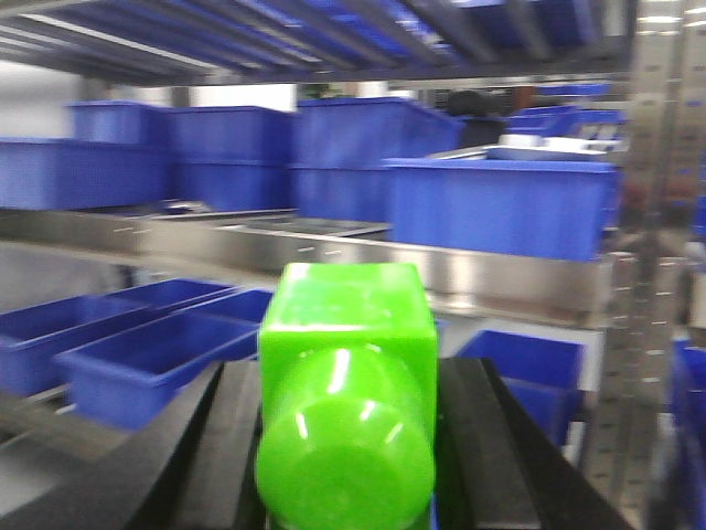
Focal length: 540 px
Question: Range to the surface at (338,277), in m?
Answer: 0.112 m

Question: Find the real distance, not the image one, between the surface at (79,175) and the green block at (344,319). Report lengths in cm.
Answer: 151.2 cm

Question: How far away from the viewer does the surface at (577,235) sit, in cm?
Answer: 86.1 cm

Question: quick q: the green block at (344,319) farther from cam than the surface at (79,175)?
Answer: No

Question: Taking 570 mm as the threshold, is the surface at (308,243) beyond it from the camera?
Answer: Yes

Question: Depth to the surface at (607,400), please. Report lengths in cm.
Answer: 90.5 cm

